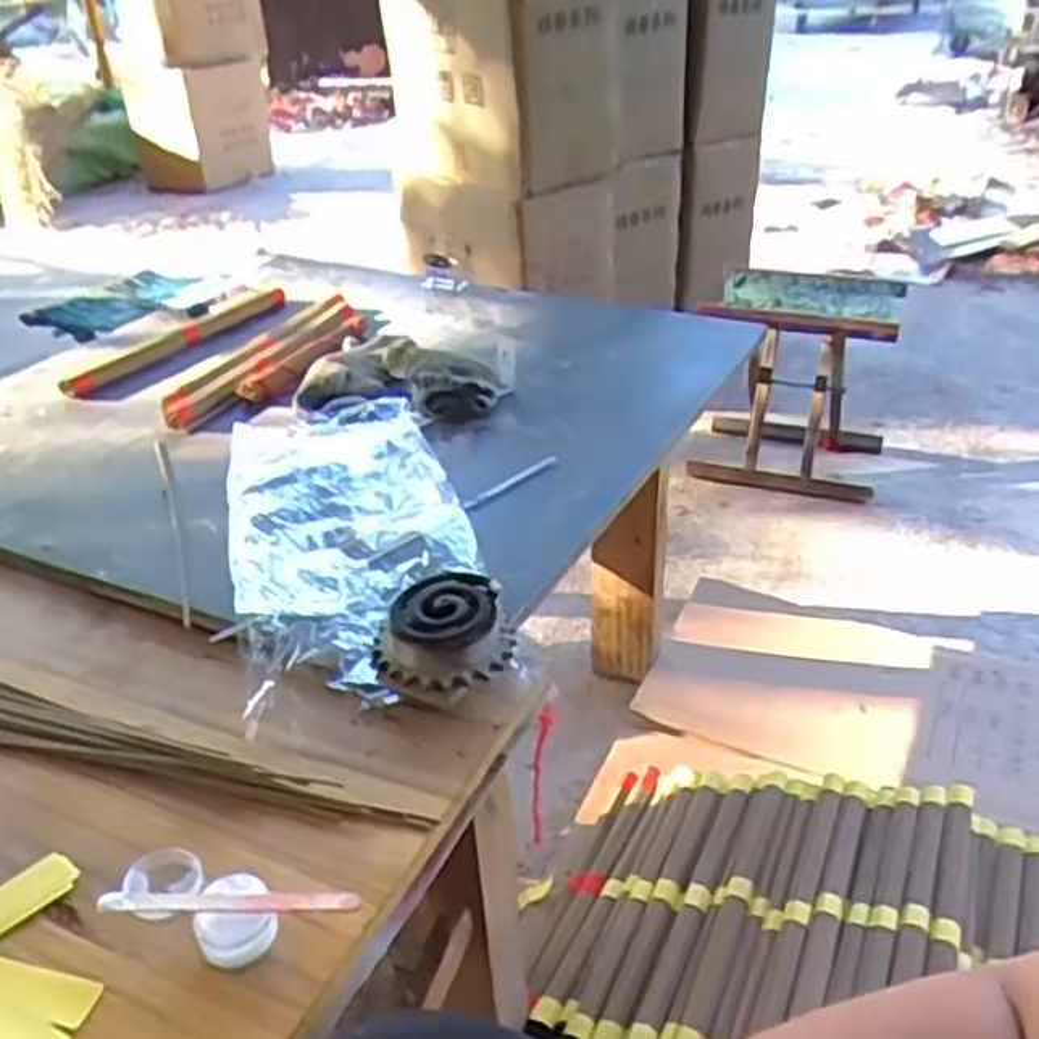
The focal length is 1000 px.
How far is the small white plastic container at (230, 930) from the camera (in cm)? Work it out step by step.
Opposite edges: (235, 873), (235, 969)
Real span ≈ 4.6 cm
Span in the image = 969 − 873 = 96 px
Distance from the camera = focal length × real span / span in the image = 1000 × 4.6 / 96 = 47.9 cm
